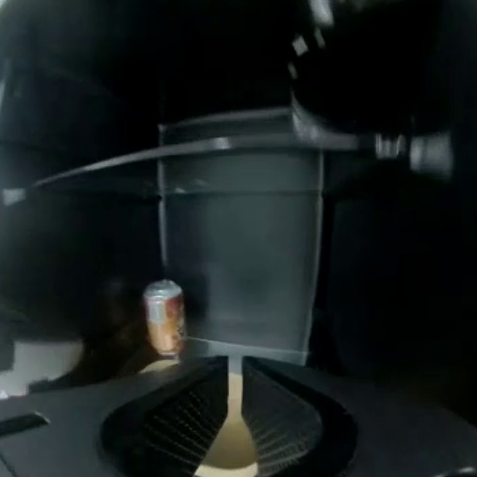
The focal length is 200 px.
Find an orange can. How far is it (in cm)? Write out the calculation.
Pixel: (162, 315)
Endpoints: (146, 322), (184, 318)
Size in the image = √((184 - 146)² + (322 - 318)²) = 38 px
Physical size ≈ 6.0 cm
Distance = focal length × physical size / size in the image = 200 × 6.0 / 38 = 31.6 cm
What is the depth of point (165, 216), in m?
0.366
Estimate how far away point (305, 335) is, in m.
0.346
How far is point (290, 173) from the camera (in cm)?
30.2
